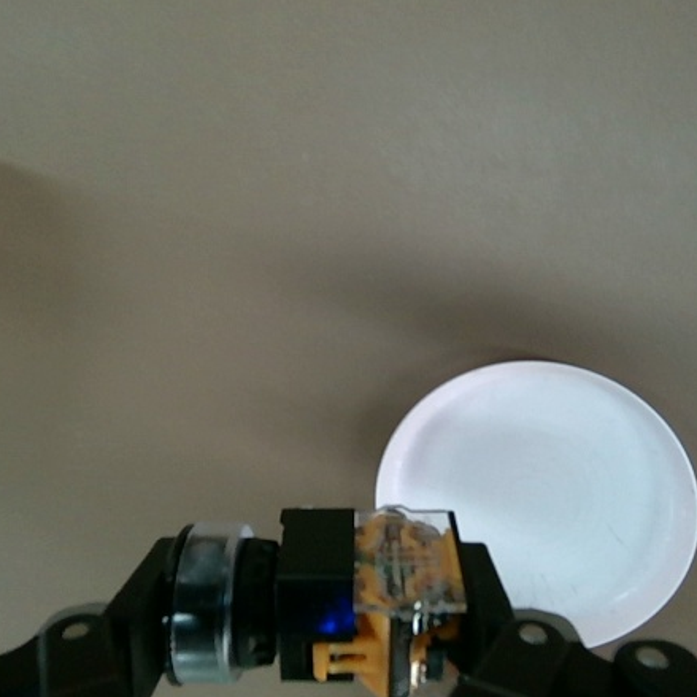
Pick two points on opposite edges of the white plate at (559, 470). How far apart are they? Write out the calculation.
True span: about 17.9 cm
Edge pixels: (430, 394), (681, 578)
Apparent span = sqrt((681 - 430)^2 + (578 - 394)^2) = 311 px
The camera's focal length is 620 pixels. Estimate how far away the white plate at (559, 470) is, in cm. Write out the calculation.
Distance from the camera = focal length * true span / apparent span = 620 * 17.9 / 311 = 35.7 cm
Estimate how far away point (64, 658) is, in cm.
10.5
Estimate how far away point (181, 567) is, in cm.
13.4
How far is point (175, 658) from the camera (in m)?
0.13
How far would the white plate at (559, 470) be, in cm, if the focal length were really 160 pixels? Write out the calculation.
Distance from the camera = focal length * true span / apparent span = 160 * 17.9 / 311 = 9.2 cm
